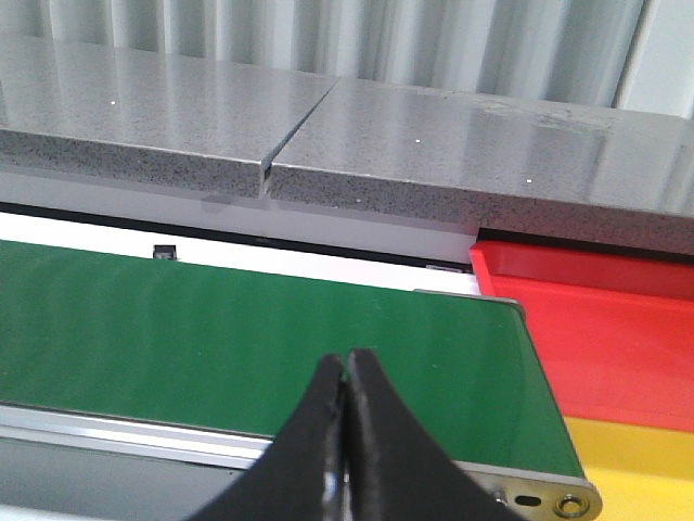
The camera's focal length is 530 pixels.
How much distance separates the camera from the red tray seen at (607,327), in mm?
488 millimeters, roughly.
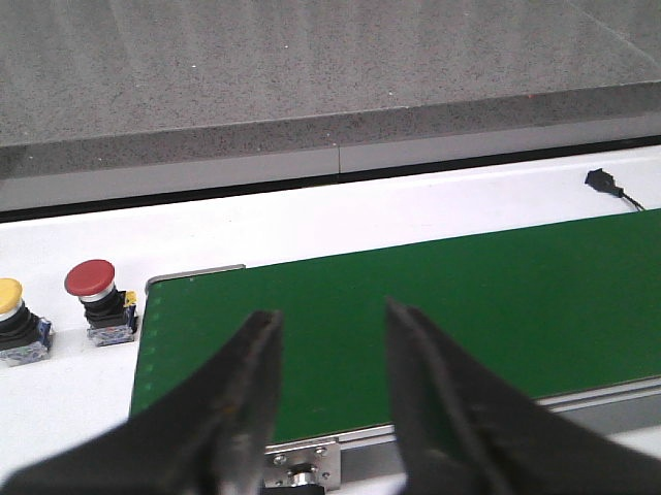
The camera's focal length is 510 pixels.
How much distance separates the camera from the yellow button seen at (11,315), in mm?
401 millimeters, roughly.
